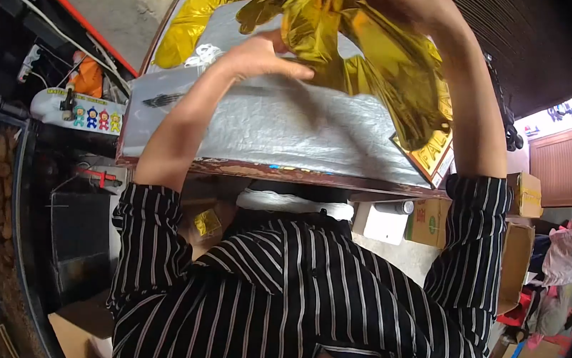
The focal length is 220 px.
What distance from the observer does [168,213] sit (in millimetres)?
261

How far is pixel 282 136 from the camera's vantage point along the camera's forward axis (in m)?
0.458

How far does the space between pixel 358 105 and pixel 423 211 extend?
2.861ft

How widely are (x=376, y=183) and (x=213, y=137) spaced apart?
1.187 ft

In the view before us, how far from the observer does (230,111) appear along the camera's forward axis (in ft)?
1.500

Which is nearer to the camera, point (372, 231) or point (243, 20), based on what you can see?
point (243, 20)

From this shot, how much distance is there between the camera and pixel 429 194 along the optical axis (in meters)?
0.454

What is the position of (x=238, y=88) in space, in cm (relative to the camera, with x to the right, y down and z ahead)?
(-10.5, -20.9, 46.7)

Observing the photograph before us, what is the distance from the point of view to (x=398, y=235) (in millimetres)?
1005

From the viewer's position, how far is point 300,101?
0.476m

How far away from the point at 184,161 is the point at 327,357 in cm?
29.6

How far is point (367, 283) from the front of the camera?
0.213 m

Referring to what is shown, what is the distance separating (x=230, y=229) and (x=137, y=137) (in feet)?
1.113

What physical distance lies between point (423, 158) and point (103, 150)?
56.87 inches

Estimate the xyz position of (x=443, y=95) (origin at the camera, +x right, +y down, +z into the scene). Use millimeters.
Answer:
(169, -91, 178)

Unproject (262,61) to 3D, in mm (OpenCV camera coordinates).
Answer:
(-29, -164, 276)

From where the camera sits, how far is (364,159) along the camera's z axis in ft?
1.504

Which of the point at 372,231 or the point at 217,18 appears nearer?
the point at 217,18

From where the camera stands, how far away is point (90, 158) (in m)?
0.900

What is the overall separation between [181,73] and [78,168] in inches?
43.22
